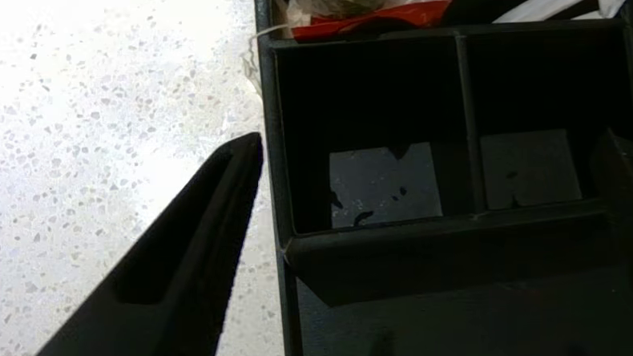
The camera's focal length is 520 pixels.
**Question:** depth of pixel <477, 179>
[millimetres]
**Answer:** 202 mm

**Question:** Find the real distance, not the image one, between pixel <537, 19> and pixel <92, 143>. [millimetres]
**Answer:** 227 mm

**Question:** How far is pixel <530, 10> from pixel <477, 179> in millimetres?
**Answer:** 88 mm

